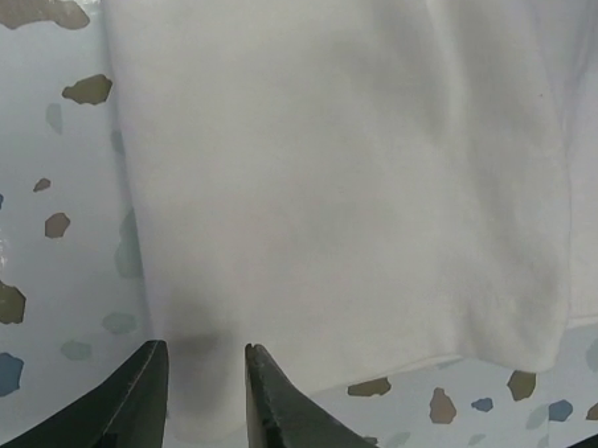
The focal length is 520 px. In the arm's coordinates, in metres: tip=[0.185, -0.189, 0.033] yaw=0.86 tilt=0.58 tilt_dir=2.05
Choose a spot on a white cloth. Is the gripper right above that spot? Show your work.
White cloth: pixel (338, 116)
Where the gripper would land: (190, 318)
Error right in the picture: about 0.048 m
Error up in the picture: about 0.064 m
Picture right, in the arm's axes = (cos(yaw), sin(yaw)) = (cos(0.86), sin(0.86)) = (0.652, 0.758)
Picture up, in the arm's axes = (-sin(yaw), cos(yaw)) = (-0.758, 0.652)
Move = error right * picture right + error up * picture up = 0.048 * (0.652, 0.758) + 0.064 * (-0.758, 0.652) = (-0.017, 0.078) m
Target = tip + move = (0.185, -0.189) + (-0.017, 0.078) = (0.168, -0.111) m
Distance to move = sqrt((-0.017)^2 + 0.078^2) = 0.080 m
Lined up (within 0.02 m)? 0.080 >= 0.02, so no
